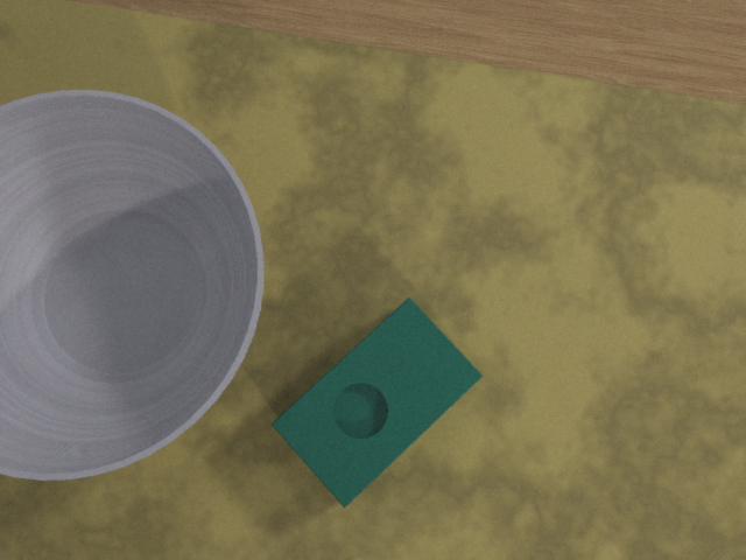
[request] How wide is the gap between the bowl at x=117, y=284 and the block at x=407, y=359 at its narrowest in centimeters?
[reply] 2.7 cm
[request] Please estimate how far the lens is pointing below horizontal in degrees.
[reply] 81 degrees
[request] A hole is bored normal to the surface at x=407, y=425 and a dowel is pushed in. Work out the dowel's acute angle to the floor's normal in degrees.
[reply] 0 degrees
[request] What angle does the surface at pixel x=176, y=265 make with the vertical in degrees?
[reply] 90 degrees
